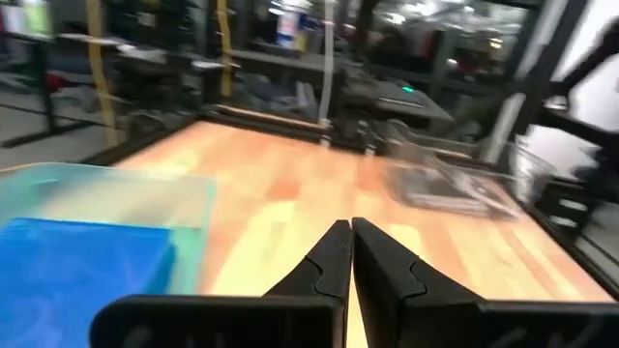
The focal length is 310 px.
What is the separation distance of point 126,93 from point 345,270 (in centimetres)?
382.8

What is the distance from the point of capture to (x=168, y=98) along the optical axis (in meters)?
3.352

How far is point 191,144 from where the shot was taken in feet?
2.048

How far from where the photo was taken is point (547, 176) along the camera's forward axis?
537 mm

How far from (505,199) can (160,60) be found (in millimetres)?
1998

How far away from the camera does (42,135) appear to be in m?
2.575

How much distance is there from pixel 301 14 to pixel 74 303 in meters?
1.348

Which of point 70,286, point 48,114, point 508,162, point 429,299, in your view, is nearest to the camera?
point 429,299

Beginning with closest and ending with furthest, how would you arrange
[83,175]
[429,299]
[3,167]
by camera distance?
[429,299]
[83,175]
[3,167]

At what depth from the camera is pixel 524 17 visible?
123.13 inches

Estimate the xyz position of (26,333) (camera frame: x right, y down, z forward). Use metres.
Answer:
(-0.185, 0.101, 0.201)

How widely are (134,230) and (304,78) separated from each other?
2.793ft

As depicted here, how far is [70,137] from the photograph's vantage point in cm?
265.5

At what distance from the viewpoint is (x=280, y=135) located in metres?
0.769

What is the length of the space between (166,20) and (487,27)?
3.393 metres

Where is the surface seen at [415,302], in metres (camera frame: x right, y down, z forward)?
(0.018, 0.022, 0.054)

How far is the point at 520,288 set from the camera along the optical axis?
38.6cm

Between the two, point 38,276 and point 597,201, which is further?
point 597,201

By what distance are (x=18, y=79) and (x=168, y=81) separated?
1861 millimetres

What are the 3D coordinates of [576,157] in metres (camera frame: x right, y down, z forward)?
(2.495, -0.193, 2.920)

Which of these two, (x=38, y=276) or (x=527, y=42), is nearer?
(x=38, y=276)

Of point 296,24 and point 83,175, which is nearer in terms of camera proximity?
point 83,175

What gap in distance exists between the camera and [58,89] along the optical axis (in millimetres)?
3446
